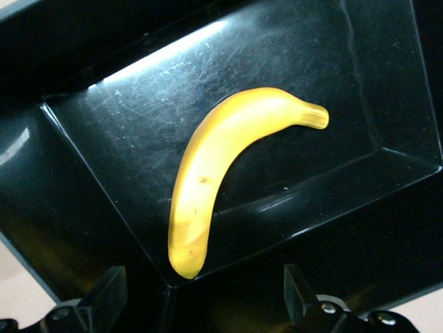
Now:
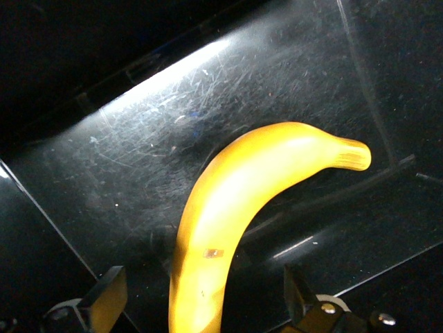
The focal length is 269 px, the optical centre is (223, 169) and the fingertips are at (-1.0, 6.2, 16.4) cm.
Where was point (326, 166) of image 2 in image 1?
[293, 122]
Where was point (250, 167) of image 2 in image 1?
[235, 117]
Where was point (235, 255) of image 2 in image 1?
[222, 190]
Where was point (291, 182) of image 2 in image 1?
[266, 131]
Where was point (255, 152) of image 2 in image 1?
[240, 107]
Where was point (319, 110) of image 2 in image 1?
[294, 81]
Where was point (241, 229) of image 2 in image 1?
[227, 164]
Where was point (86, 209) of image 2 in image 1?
[109, 148]
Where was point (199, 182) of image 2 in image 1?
[196, 131]
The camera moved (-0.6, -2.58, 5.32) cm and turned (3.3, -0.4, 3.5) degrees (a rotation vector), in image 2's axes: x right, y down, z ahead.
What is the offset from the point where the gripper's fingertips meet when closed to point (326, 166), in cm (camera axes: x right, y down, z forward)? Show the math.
Match in image 1: (293, 122)
Lens distortion: small
With the camera's turn undone = (293, 122) rotated by (-3.3, 0.4, -3.5) degrees = (292, 134)
Parallax in x = 292 - 326 = -34 px
Pixels from centre = 292 - 223 = 69 px
Depth = (focal length * move right - pixels from centre * move ahead) / parallax = (269 * (-0.6) - 69 * 5.32) / (-34) = (-161.4 - 367.08) / (-34) = -528.48 / (-34) = 15.5 cm
Right of the camera = (x - centre x) * depth / focal length = (326 - 223) * 15.5 / 269 = 5.9 cm
Down from the camera = (y - centre y) * depth / focal length = (166 - 169) * 15.5 / 269 = -0.2 cm
From the fingertips = (right, down, depth) - fingertips = (5.9, -0.2, 15.5) - (-1.0, 6.2, 16.4) = (6.9, -6.4, -0.9) cm
Is that point where the fingertips would close? no
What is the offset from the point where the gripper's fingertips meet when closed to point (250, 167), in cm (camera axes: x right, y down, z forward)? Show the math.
Match in image 1: (235, 117)
Lens distortion: small
With the camera's turn undone = (235, 117) rotated by (-3.3, 0.4, -3.5) degrees = (234, 132)
Parallax in y = 132 - 167 = -35 px
Pixels from centre = 132 - 169 = -37 px
Depth = (focal length * move down - pixels from centre * move ahead) / parallax = (269 * (-2.58) - (-37) * 5.32) / (-35) = (-694.02 - (-196.84)) / (-35) = -497.18 / (-35) = 14.2 cm
Right of the camera = (x - centre x) * depth / focal length = (250 - 223) * 14.2 / 269 = 1.4 cm
Down from the camera = (y - centre y) * depth / focal length = (167 - 169) * 14.2 / 269 = -0.1 cm
From the fingertips = (right, down, depth) - fingertips = (1.4, -0.1, 14.2) - (-1.0, 6.2, 16.4) = (2.4, -6.3, -2.2) cm
Is that point where the fingertips would close? no
